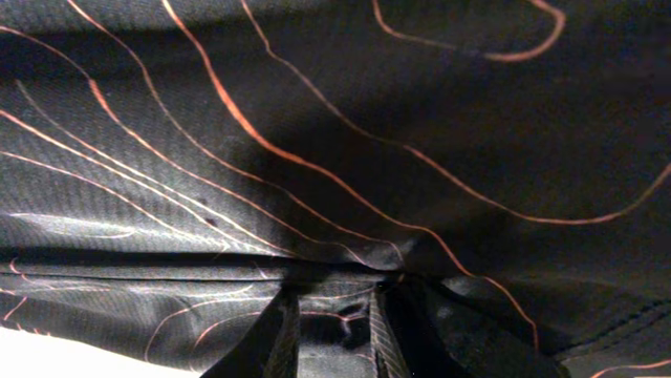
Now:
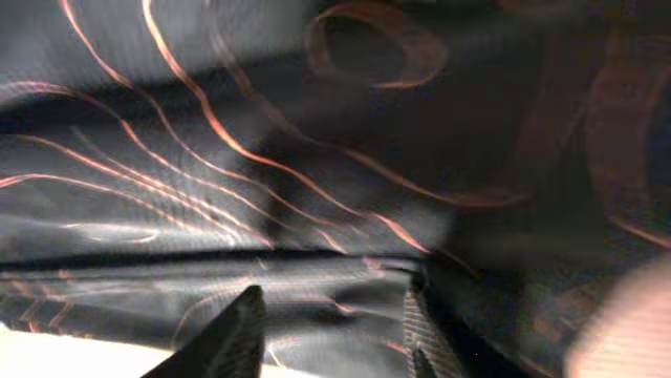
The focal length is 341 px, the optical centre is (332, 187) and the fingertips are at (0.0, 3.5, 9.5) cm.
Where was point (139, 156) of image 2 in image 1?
[111, 134]
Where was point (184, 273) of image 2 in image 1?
[165, 277]
